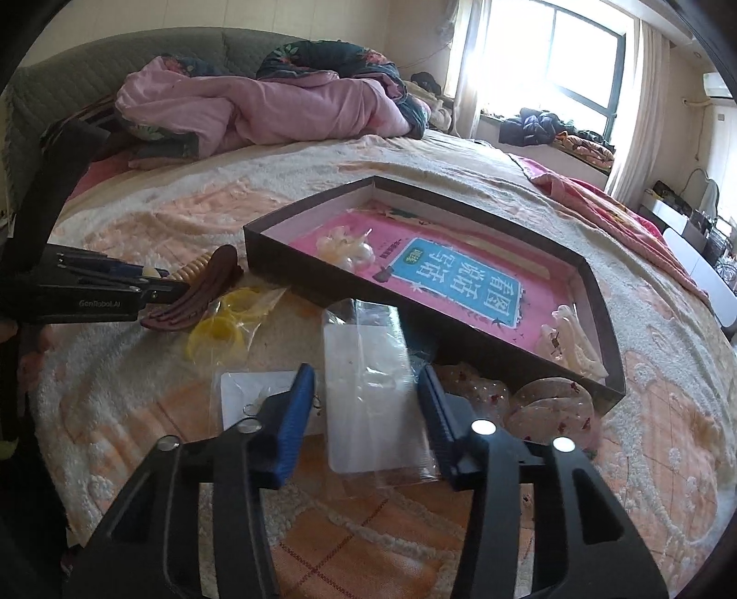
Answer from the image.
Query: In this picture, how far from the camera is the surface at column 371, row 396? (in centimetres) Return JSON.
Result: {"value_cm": 11}
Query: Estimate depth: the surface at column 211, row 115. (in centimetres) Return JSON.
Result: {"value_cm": 52}
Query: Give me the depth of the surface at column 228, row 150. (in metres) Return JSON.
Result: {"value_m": 0.63}
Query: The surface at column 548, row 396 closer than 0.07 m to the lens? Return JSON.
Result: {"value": false}
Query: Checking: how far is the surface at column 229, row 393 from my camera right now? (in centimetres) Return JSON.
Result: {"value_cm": 12}
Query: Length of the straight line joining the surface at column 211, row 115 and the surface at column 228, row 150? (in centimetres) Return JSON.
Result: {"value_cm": 12}
